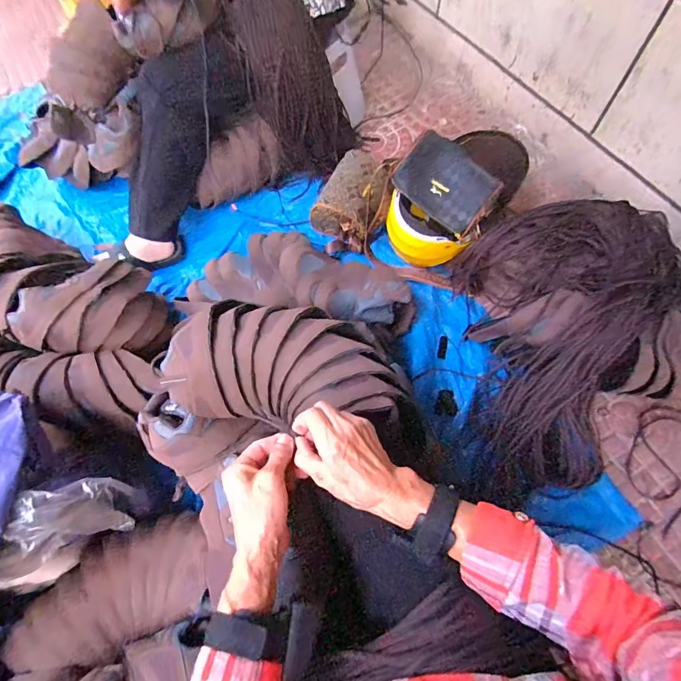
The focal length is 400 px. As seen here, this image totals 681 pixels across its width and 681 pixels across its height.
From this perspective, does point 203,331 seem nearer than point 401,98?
Yes

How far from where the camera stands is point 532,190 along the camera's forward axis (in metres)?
1.151

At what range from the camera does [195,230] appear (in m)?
1.115

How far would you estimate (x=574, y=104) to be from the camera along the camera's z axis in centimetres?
104.3

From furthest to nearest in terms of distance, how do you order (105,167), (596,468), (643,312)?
(105,167)
(596,468)
(643,312)

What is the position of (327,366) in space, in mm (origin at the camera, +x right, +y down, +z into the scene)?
(-17, 35, 546)

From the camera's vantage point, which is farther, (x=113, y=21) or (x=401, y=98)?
(x=401, y=98)

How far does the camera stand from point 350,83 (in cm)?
122.0

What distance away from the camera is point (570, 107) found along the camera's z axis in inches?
41.57

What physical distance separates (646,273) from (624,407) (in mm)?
285

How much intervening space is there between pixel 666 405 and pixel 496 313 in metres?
0.401

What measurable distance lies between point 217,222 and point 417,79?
743 mm

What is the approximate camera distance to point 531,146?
1203 millimetres

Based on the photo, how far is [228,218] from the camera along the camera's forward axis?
3.745 feet

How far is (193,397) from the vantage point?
0.530m

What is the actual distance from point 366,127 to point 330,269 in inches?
29.00

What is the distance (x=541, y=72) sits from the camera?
3.540 feet

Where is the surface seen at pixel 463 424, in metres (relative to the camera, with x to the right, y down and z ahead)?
(0.256, 0.174, 0.834)

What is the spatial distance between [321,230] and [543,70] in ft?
2.396

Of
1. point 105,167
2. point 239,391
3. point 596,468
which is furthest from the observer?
point 105,167

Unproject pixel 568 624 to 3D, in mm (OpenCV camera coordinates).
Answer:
(169, 211, 298)

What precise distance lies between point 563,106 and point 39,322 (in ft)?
4.381

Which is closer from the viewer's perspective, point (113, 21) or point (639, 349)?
point (639, 349)
